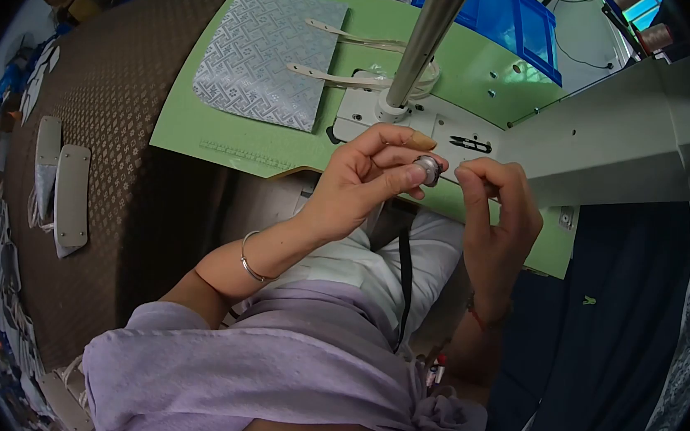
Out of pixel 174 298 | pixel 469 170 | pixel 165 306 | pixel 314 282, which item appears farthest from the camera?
pixel 314 282

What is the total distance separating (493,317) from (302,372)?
18.2 cm

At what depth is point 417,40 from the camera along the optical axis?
246mm

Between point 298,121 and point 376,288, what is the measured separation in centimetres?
34.1

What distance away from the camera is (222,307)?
301 mm

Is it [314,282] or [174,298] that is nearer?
[174,298]

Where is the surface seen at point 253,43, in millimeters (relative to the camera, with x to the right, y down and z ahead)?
(-182, -347, 402)

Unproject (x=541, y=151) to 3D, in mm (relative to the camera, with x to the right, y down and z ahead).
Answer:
(356, -121, 351)

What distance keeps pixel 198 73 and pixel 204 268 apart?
1.214ft

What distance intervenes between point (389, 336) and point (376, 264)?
142 millimetres

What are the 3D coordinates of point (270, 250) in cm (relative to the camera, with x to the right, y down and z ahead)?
(-7.8, 3.7, 25.7)

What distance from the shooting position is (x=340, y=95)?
0.501 m

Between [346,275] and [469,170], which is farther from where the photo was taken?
[346,275]

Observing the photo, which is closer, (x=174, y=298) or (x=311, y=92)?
(x=174, y=298)

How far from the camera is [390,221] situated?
49.57 inches

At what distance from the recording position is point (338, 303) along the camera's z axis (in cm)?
37.2

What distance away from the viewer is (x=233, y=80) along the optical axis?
0.402 meters

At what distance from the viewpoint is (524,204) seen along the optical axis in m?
0.148

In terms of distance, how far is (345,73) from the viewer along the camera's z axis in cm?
51.8

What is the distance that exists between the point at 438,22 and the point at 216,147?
0.498 m

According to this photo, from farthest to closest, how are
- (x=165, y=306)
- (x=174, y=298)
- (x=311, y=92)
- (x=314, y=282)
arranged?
(x=311, y=92), (x=314, y=282), (x=174, y=298), (x=165, y=306)

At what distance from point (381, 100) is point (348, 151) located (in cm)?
30.1

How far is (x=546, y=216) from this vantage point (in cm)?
51.7
